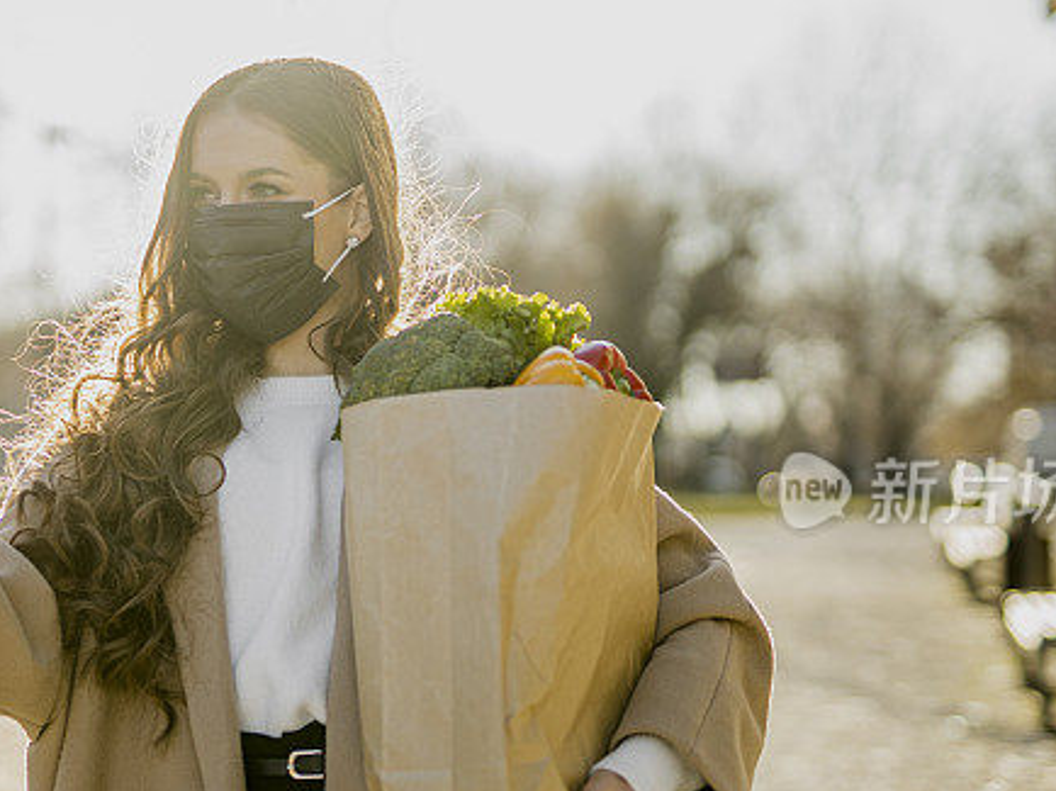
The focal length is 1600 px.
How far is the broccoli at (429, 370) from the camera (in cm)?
169.4
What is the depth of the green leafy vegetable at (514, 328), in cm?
179.4
